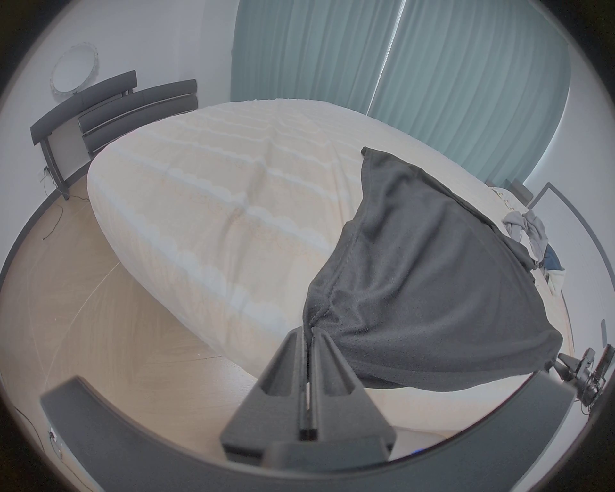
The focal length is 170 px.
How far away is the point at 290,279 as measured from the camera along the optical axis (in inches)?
4.79

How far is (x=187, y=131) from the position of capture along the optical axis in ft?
0.826

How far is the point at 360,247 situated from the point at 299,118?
45.8cm

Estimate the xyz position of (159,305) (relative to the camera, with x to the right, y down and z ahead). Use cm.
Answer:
(-48.8, 19.7, 41.7)

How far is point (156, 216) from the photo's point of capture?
5.09 inches

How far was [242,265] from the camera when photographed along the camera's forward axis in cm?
12.1

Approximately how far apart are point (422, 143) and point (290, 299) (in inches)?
49.64

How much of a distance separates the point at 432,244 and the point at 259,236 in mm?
182

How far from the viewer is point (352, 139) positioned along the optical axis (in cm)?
37.3

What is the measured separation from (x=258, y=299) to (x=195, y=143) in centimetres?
28.4

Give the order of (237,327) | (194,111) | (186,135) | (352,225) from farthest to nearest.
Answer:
(194,111)
(186,135)
(352,225)
(237,327)

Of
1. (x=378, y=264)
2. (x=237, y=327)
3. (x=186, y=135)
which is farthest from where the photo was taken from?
(x=186, y=135)

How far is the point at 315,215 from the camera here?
16.7cm

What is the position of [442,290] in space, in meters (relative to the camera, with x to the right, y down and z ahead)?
(0.129, 0.042, 0.127)

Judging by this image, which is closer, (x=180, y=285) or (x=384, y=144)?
(x=180, y=285)

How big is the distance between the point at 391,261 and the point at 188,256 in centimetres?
16.8

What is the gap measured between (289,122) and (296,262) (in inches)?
15.62

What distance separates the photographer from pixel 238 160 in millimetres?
204

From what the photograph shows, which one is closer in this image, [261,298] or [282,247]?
[261,298]

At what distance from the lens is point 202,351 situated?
381mm

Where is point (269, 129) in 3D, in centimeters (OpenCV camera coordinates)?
(-7.7, -24.0, 29.6)

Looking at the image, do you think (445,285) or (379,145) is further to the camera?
(379,145)

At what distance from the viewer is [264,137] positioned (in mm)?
266
